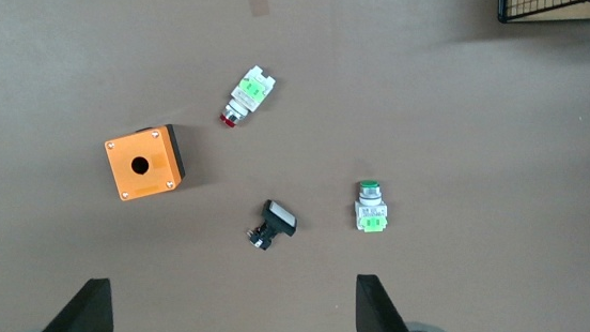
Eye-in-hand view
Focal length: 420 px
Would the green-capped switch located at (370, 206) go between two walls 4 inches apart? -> yes
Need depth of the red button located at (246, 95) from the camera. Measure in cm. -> 52.7 centimetres
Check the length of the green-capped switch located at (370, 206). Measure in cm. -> 6.6 centimetres
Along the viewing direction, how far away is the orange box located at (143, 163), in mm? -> 514 millimetres
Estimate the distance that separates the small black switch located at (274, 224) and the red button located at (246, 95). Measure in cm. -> 17.1 centimetres
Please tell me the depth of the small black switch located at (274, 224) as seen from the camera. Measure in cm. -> 54.4 centimetres
